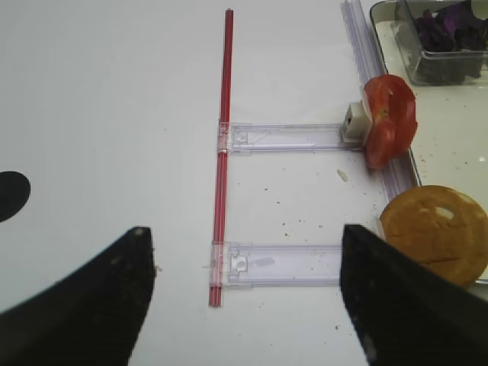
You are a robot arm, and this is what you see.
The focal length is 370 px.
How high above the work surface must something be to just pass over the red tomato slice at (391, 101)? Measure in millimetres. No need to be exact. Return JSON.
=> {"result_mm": 64}
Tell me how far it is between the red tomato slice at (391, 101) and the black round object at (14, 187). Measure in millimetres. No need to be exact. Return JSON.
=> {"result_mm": 384}
